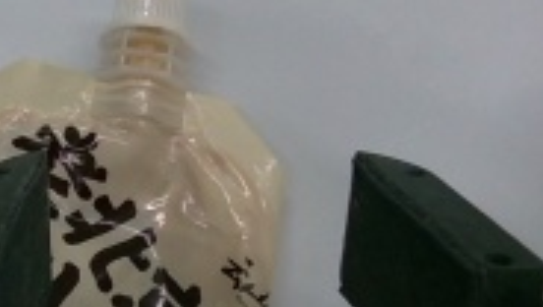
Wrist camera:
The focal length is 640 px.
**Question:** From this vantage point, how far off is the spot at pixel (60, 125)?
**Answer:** 14.4 centimetres

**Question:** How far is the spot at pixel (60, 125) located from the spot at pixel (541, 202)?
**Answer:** 11.8 centimetres

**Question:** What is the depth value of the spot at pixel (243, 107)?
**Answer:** 16.3 centimetres

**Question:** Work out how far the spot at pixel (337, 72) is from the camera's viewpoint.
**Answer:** 17.7 centimetres

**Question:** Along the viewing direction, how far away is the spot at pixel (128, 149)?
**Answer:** 14.4 centimetres

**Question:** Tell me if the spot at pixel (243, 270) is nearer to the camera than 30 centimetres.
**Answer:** yep

